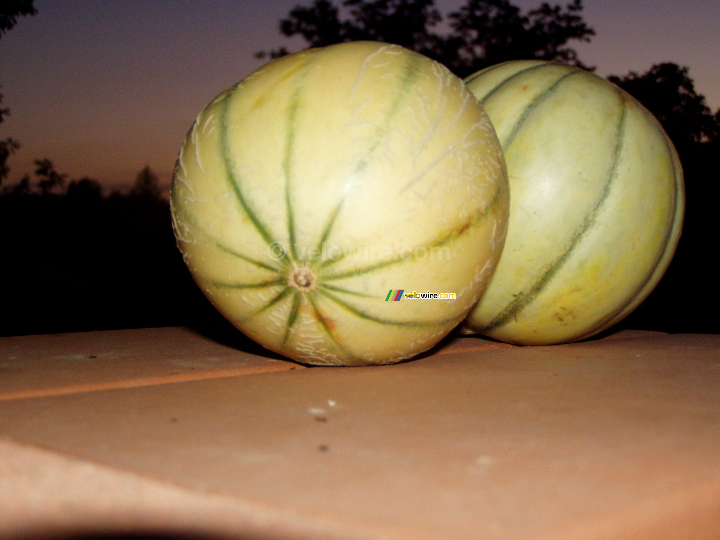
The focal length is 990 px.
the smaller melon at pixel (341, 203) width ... 0.130 meters
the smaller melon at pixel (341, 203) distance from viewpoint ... 0.372 meters
